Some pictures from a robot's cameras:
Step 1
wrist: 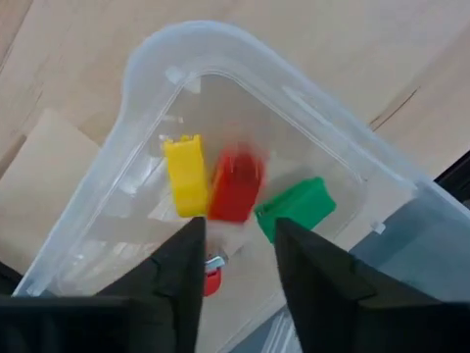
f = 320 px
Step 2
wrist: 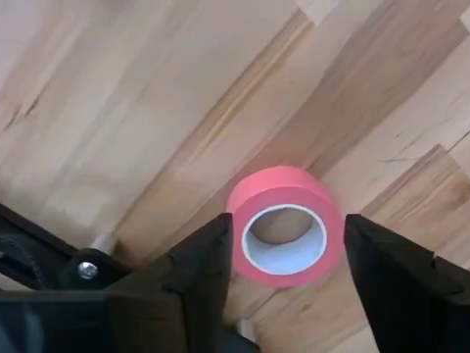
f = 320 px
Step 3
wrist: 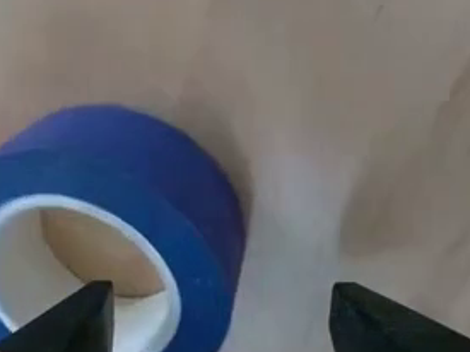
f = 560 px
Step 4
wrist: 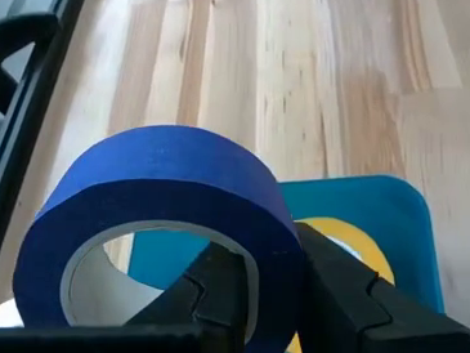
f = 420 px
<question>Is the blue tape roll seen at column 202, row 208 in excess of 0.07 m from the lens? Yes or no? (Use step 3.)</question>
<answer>yes</answer>
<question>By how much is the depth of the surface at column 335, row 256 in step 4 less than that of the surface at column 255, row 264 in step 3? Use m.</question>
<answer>0.042</answer>
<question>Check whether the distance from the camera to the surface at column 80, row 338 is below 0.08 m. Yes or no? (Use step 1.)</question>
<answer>yes</answer>
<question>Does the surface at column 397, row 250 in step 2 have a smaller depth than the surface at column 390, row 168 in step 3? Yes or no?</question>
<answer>yes</answer>
